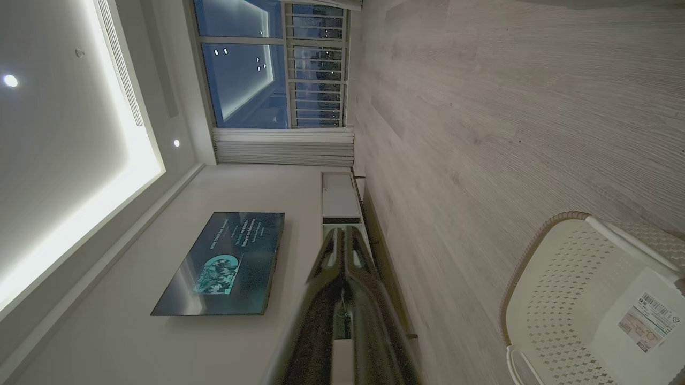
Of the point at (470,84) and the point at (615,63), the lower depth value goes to the point at (615,63).
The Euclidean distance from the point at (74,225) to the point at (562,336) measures 352.1 centimeters.
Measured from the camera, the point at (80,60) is 259.9 centimeters away.
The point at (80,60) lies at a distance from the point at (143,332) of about 282.0 centimeters.
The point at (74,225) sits 243.8 centimeters from the camera.
